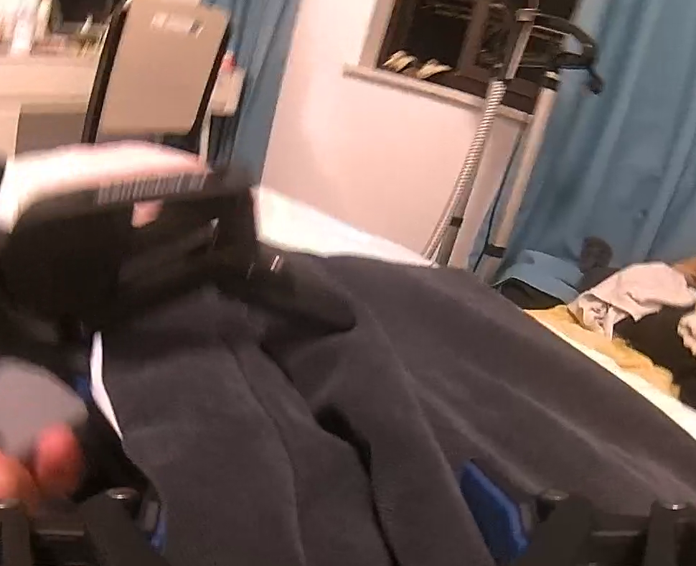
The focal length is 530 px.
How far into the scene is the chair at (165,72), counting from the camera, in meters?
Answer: approx. 1.21 metres
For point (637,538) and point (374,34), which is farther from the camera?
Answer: point (374,34)
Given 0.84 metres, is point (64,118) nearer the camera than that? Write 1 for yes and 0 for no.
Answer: 0
